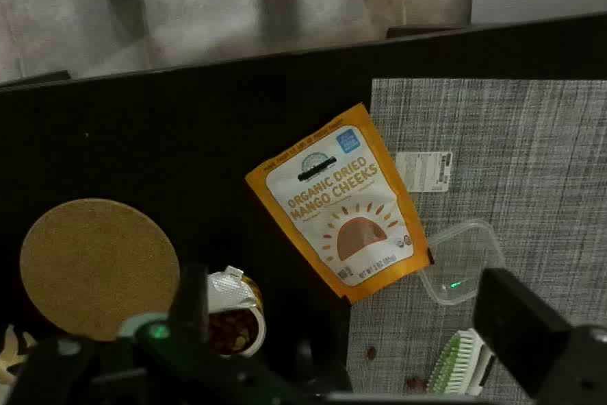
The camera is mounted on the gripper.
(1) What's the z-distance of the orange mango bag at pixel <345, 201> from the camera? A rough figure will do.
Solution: 54 cm
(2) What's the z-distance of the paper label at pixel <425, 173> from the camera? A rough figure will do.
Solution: 55 cm
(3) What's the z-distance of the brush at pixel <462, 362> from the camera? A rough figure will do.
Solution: 60 cm
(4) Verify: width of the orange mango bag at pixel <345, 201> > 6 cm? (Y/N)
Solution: Y
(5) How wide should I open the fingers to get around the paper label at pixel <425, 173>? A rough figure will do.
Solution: 6 cm
